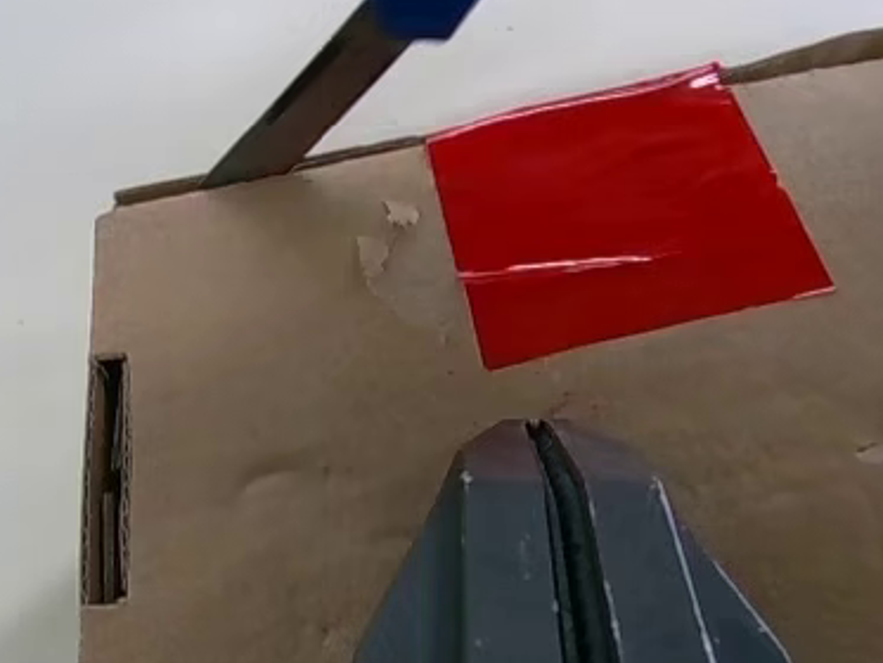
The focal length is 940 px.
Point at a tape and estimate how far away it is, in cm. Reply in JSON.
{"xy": [628, 247], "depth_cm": 12.2}
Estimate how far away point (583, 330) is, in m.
0.115
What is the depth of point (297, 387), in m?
0.116
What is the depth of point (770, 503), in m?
0.099
